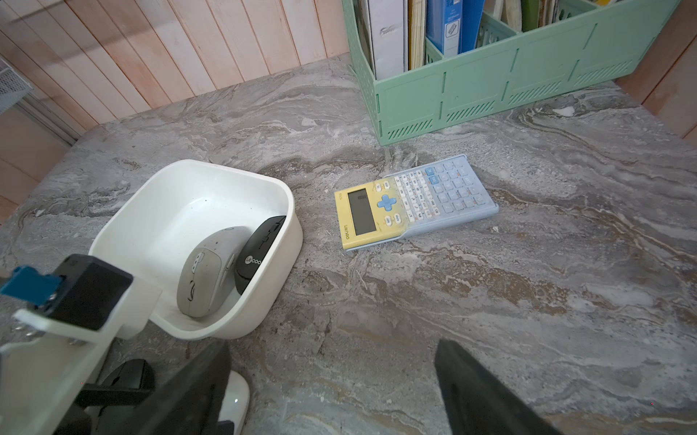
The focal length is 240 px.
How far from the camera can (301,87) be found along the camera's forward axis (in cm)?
51.7

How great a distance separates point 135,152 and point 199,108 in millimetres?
169

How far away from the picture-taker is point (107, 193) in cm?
48.6

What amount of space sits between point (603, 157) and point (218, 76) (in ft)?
2.318

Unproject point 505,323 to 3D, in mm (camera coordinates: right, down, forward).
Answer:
(146, 87, 207)

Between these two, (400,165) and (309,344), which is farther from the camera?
(400,165)

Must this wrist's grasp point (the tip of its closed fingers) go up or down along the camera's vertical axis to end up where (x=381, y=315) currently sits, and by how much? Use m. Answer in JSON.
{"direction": "down", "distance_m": 0.041}

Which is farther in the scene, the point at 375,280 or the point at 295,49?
the point at 295,49

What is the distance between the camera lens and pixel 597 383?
0.175 metres

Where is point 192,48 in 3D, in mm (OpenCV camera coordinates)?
(-317, -348, 546)

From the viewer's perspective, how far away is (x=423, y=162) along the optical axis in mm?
323

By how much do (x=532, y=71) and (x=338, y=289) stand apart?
0.341 metres

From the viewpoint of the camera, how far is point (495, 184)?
0.922 feet

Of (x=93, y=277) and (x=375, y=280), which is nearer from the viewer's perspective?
(x=93, y=277)

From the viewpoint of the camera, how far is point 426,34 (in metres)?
0.309

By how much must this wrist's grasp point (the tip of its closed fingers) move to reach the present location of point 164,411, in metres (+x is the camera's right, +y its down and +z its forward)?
(-0.044, -0.004, -0.033)

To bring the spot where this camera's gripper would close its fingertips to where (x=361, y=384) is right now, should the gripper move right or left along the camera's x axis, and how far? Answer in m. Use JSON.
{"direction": "right", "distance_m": 0.023}

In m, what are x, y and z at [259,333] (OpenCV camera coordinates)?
(-0.079, 0.117, 0.256)

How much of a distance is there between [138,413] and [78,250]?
0.516 meters

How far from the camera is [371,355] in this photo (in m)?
0.219

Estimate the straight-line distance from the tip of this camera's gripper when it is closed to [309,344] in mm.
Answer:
160

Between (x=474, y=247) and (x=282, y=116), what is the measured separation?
0.391 meters

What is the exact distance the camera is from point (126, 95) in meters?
0.637

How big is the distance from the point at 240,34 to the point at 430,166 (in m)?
0.495

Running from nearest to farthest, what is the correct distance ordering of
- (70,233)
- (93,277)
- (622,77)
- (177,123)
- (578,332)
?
(93,277) → (578,332) → (622,77) → (70,233) → (177,123)

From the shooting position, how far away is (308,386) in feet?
0.718

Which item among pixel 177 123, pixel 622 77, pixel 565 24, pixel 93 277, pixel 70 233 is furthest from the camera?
pixel 177 123
